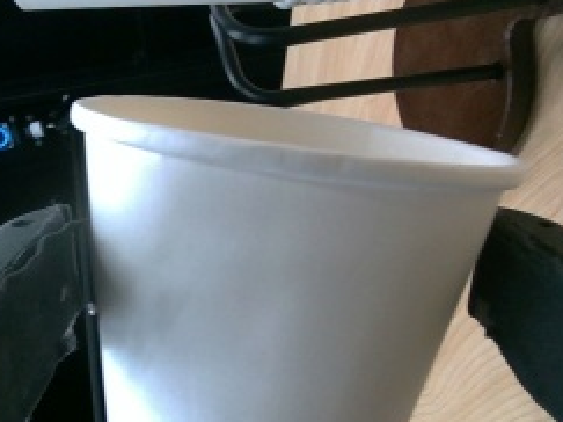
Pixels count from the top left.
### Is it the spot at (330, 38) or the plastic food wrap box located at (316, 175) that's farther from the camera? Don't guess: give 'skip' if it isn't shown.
skip

### I want to know how far the spot at (103, 77) is from the camera. In cm, please. Roughly is fine.
128cm.

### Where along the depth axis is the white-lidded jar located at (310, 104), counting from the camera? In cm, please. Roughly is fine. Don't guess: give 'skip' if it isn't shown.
skip

